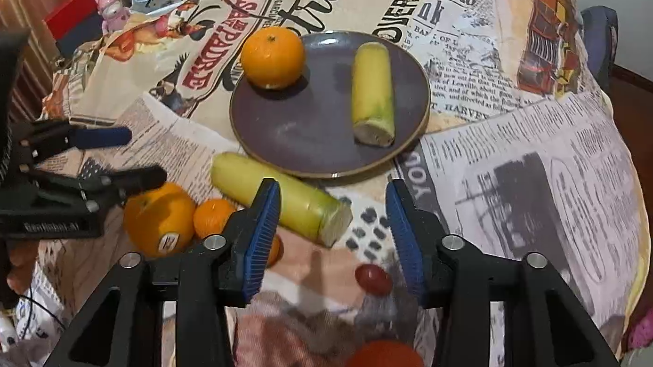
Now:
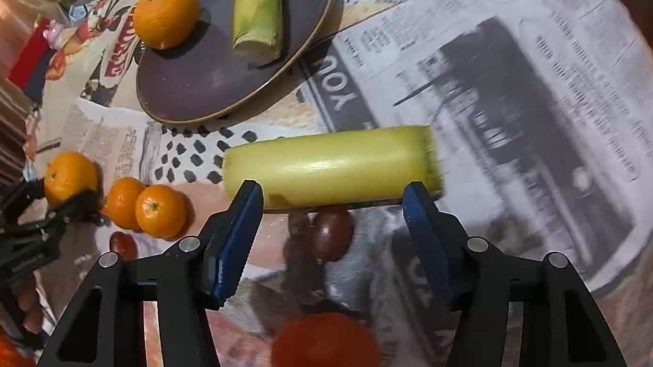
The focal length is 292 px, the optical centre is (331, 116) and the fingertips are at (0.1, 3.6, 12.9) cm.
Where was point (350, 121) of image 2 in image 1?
[424, 208]
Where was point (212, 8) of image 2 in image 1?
[311, 66]
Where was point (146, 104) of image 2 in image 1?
[242, 138]
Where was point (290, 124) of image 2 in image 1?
[379, 200]
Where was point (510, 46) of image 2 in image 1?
[540, 177]
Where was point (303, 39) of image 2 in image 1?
[407, 136]
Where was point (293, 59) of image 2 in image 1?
[398, 150]
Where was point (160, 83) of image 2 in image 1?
[254, 121]
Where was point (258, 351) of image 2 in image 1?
out of view
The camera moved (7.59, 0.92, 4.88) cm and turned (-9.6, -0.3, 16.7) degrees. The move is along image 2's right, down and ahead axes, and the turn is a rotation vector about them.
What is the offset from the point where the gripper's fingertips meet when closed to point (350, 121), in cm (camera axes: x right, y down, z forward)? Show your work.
Match in image 1: (424, 208)
Lens distortion: too large to triangulate
Depth by eye ≈ 17.1 cm
Right of the camera = (x − centre x) × depth / focal length = (350 − 331) × 17.1 / 292 = 1.1 cm
Down from the camera = (y − centre y) × depth / focal length = (121 − 116) × 17.1 / 292 = 0.3 cm
Offset = (right, down, depth) − fingertips = (1.1, 0.3, 17.1) − (0.1, 3.6, 12.9) = (1.0, -3.3, 4.2) cm
Between the fingers? no
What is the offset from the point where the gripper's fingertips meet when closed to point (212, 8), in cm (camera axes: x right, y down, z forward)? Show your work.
Match in image 1: (311, 66)
Lens distortion: too large to triangulate
Depth by eye ≈ 25.6 cm
Right of the camera ≈ -11.7 cm
Down from the camera ≈ -10.7 cm
Offset = (right, down, depth) − fingertips = (-11.7, -10.7, 25.6) − (0.1, 3.6, 12.9) = (-11.8, -14.3, 12.7) cm
Between the fingers? no
